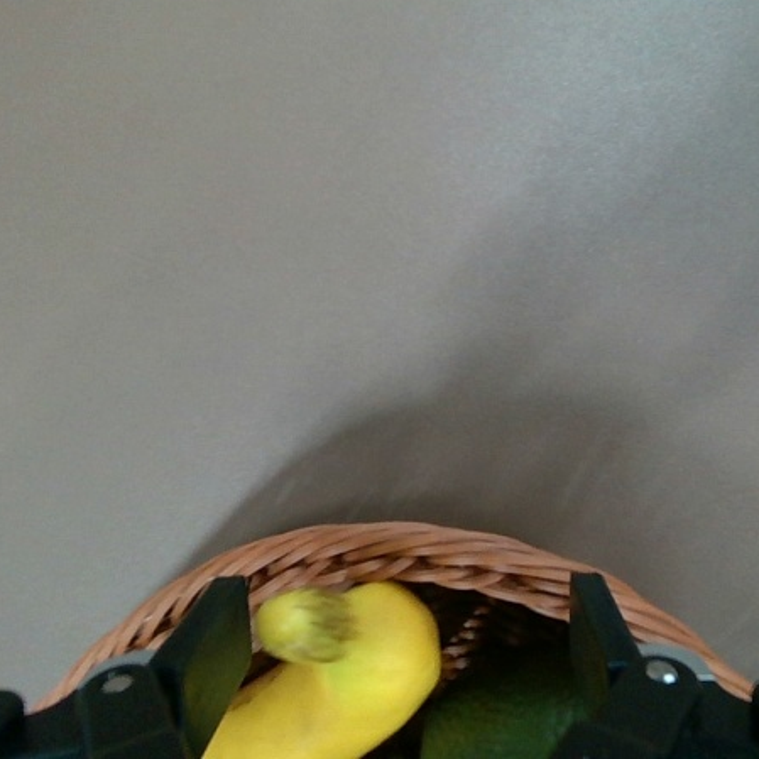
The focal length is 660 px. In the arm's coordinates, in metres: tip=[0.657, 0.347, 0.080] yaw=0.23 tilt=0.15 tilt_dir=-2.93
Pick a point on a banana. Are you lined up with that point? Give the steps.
Banana: at (359, 649)
Where the gripper would land: (422, 563)
Gap right in the image ≈ -0.016 m
Gap up in the image ≈ -0.019 m
Image right, in the arm's axes = (cos(yaw), sin(yaw)) = (cos(0.23), sin(0.23)) = (0.974, 0.228)
Image up, in the arm's axes = (-sin(yaw), cos(yaw)) = (-0.228, 0.974)
Move = gap right * image right + gap up * image up = -0.016 * (0.974, 0.228) + (-0.019) * (-0.228, 0.974) = (-0.011, -0.022) m
Target = tip + move = (0.657, 0.347) + (-0.011, -0.022) = (0.646, 0.325) m
Distance to move = sqrt((-0.011)^2 + (-0.022)^2) = 0.025 m
Lined up (within 0.02 m)? 0.025 >= 0.02, so no
